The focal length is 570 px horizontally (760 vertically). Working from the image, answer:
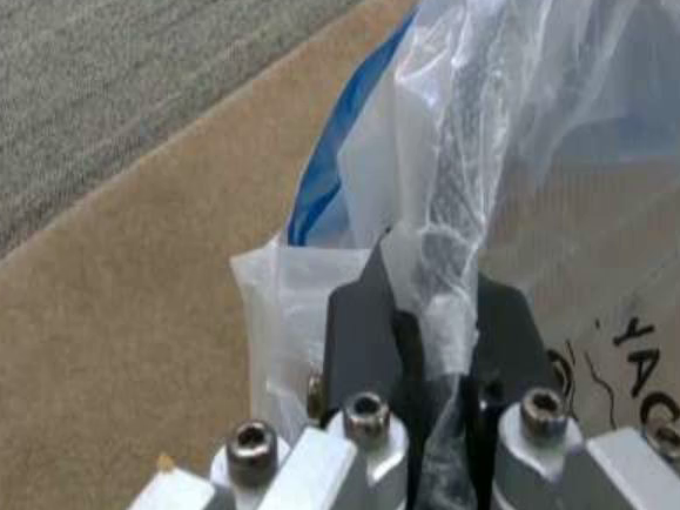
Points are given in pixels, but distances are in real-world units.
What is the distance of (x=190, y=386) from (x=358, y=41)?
38.9cm

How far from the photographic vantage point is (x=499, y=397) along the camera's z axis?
0.339 feet

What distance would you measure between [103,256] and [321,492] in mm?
473

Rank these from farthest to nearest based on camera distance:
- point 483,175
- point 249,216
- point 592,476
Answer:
point 249,216
point 483,175
point 592,476

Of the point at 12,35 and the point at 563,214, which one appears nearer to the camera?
the point at 563,214

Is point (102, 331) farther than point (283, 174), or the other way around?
point (283, 174)

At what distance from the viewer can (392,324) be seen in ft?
0.388

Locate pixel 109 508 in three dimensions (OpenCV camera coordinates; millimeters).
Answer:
(-168, 140, 424)

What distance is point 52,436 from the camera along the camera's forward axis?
43.5 centimetres

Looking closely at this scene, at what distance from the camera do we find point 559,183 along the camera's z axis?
0.200 meters

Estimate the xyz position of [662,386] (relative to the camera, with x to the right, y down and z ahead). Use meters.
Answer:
(0.141, 0.043, 0.241)

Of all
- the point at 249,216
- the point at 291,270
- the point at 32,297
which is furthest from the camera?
the point at 249,216

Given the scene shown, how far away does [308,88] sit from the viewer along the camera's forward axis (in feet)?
2.151

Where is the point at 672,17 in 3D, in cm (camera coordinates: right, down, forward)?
(10.2, -5.5, 17.2)

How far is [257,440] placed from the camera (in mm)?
96

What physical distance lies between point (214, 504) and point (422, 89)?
7.5cm

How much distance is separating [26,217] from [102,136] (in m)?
0.093

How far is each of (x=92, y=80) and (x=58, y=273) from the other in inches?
6.76

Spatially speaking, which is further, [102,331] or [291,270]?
[102,331]

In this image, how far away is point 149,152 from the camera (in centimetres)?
56.5

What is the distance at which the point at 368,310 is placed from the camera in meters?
0.121

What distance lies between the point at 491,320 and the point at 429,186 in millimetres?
26

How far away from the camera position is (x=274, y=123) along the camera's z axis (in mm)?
620
